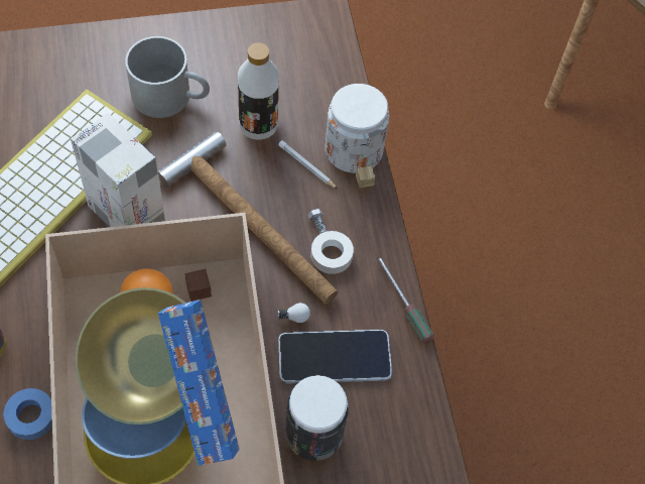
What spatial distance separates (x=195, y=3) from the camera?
8.406 feet

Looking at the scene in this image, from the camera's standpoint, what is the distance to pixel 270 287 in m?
1.478

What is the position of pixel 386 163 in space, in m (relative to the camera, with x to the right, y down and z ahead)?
(0.096, -0.117, 1.591)

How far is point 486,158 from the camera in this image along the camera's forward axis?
2.381m

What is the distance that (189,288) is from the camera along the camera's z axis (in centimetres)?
143.4

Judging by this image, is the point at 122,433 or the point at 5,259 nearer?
the point at 122,433

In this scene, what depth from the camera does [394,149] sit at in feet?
7.809

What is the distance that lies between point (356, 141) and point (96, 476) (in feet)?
1.890

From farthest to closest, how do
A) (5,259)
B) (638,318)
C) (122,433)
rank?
(638,318) → (5,259) → (122,433)

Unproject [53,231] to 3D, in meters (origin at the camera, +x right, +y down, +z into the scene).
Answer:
(-0.381, -0.015, 1.496)

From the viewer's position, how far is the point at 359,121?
1487 millimetres

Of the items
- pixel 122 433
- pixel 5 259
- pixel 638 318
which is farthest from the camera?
pixel 638 318

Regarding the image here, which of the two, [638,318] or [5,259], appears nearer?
[5,259]

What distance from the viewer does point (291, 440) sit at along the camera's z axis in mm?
1329

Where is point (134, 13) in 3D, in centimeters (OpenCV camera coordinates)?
(-45.1, -54.8, 253.7)

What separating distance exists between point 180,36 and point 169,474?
72.3cm

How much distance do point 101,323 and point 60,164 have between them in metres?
0.322

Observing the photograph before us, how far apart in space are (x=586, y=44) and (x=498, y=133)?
0.356 m

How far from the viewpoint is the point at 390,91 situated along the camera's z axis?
2461 millimetres

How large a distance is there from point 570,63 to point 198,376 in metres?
1.399

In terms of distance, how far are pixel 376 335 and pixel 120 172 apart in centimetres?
40.5

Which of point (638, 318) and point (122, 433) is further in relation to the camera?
point (638, 318)

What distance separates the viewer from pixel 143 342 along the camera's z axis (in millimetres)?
1347
